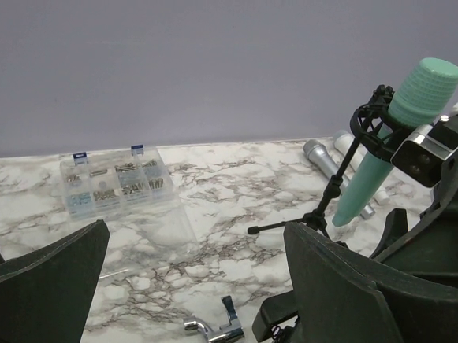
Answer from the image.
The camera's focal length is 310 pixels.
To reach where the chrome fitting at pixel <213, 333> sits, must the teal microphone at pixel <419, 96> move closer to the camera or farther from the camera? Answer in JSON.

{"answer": "farther"}

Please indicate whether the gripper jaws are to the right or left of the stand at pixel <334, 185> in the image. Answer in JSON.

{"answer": "left"}

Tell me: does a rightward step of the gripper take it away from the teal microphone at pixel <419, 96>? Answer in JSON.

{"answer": false}

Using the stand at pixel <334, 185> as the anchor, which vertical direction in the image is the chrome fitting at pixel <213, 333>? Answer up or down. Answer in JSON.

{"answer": "down"}

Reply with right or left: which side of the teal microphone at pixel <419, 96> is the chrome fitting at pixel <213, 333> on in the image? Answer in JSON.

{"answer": "left"}

